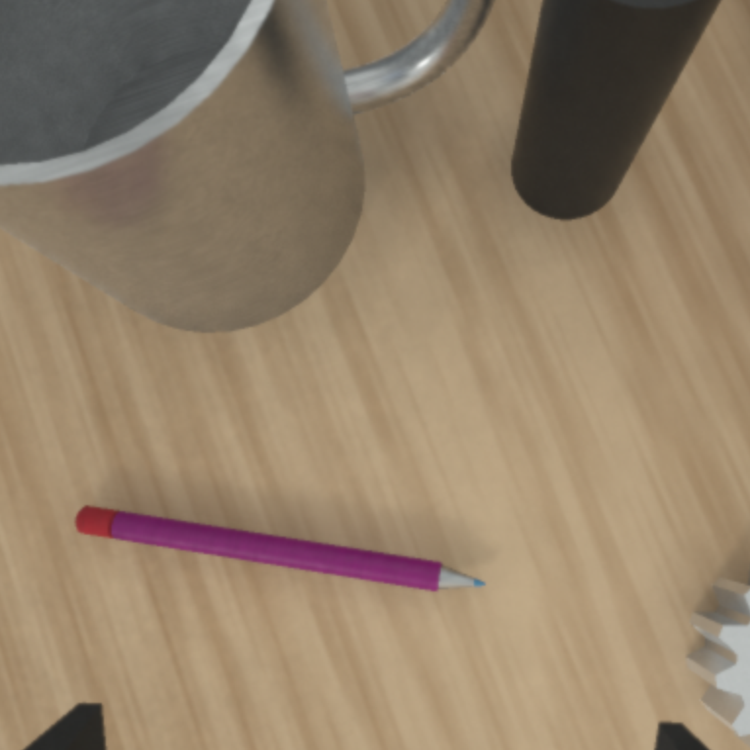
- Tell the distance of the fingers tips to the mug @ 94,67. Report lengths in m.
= 0.178
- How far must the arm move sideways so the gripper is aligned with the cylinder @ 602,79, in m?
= right by 0.039
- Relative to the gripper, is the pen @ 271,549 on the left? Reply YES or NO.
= YES.
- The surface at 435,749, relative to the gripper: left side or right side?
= right
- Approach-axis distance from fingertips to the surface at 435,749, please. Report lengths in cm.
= 3.8
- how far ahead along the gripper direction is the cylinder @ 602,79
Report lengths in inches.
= 1.1
